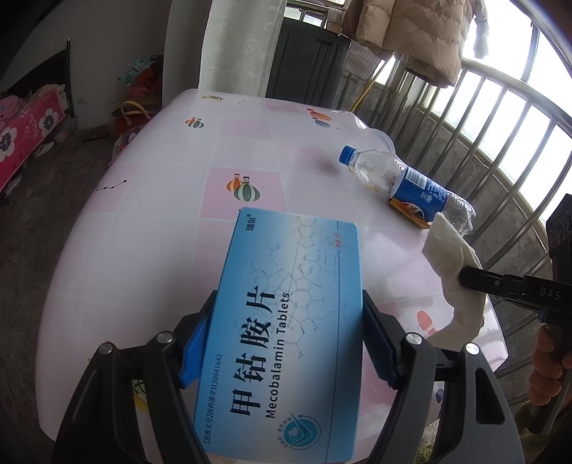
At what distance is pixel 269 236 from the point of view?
0.117 m

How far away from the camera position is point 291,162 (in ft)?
1.050

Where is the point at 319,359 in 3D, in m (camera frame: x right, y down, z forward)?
(0.014, 0.051, 0.083)

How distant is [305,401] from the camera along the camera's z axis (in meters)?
0.071

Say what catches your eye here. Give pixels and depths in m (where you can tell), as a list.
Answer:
- curtain (236, 43)
- blue Mecobalamin tablet box (290, 321): 0.092 m
- clear plastic cup (372, 137)
- metal railing (501, 118)
- pink-checked table (150, 214): 0.195 m
- dark cabinet (304, 61): 0.742 m

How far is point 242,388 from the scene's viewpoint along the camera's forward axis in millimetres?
72

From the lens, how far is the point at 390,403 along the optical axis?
13.0 cm

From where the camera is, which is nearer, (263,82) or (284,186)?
(284,186)

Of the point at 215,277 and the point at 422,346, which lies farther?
the point at 215,277

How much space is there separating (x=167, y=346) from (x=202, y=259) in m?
0.122

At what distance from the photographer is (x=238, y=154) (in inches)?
11.96

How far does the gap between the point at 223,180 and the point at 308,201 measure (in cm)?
10.8

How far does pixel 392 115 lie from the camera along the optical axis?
1.293 meters

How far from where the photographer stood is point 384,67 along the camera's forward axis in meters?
1.143

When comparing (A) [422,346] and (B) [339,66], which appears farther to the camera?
(B) [339,66]

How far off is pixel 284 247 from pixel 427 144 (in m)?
1.352

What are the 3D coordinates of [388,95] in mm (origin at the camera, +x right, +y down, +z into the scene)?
(800, -1124, 1297)

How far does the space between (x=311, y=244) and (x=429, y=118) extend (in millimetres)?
1411
